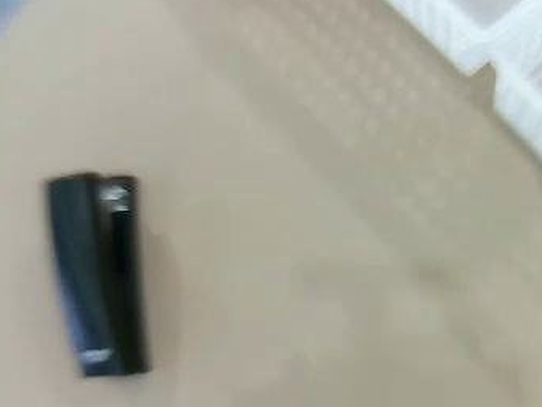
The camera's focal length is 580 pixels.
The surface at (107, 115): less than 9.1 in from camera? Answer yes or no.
no

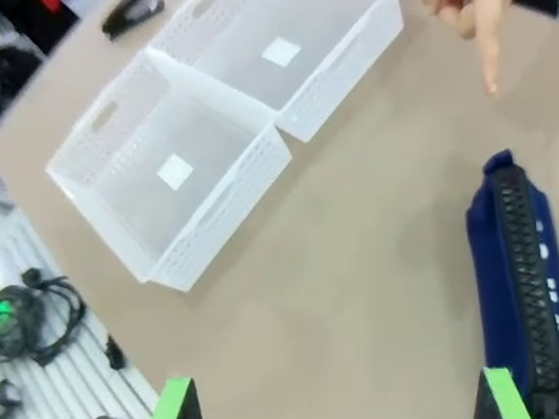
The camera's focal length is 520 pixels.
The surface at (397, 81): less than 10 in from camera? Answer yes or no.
no

